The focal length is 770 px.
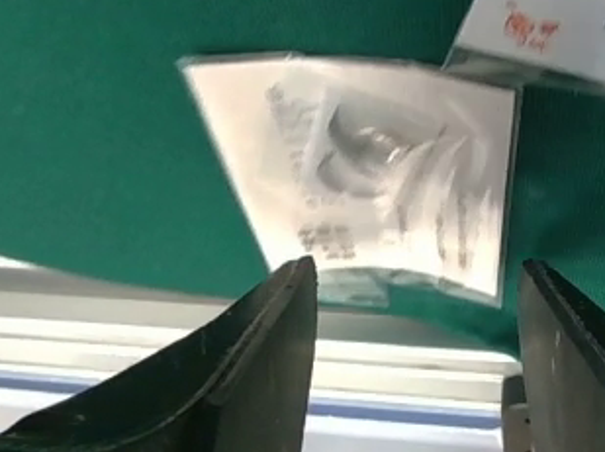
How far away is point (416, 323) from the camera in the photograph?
0.215 m

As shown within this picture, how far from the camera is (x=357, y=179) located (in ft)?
0.432

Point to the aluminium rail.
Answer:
(16, 331)

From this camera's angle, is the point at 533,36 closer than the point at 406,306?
Yes

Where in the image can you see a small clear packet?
(369, 175)

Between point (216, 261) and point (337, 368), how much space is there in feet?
0.256

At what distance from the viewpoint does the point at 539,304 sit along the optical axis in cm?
12.3

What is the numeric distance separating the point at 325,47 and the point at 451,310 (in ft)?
0.309

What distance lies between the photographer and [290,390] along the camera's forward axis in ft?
0.407

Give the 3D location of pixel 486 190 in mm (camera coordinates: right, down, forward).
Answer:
(31, -6, 126)

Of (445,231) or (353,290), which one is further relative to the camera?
(353,290)

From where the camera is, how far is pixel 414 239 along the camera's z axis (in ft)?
0.475

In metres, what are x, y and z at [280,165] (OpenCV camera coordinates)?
(-0.003, -0.010, 0.132)

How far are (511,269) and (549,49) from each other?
6.7 centimetres

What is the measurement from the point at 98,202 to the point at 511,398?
0.128m

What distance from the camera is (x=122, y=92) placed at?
4.99 inches

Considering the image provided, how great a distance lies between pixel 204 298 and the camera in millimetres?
217

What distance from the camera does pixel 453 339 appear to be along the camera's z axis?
214 millimetres
